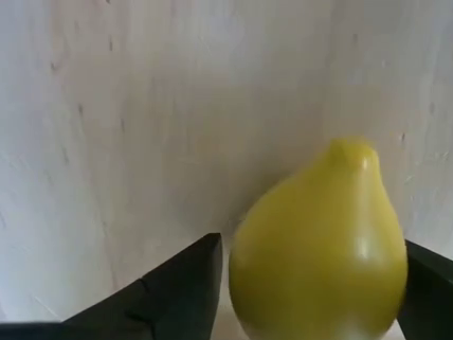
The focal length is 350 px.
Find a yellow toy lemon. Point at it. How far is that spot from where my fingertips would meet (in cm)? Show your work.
Where the fingertips would meet: at (312, 248), depth ≈ 10.9 cm
Yellow toy lemon: at (318, 264), depth ≈ 7.5 cm
Forward = object depth − fingertip depth = 7.5 − 10.9 = -3.4 cm
Right of the fingertips ≈ -0.2 cm
Down from the fingertips ≈ -0.2 cm
Distance = √(forward² + right² + down²) = √((-3.4)² + (-0.2)² + (-0.2)²) = 3.4 cm
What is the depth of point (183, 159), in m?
0.097
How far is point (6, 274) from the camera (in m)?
0.122
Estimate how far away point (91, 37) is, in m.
0.082
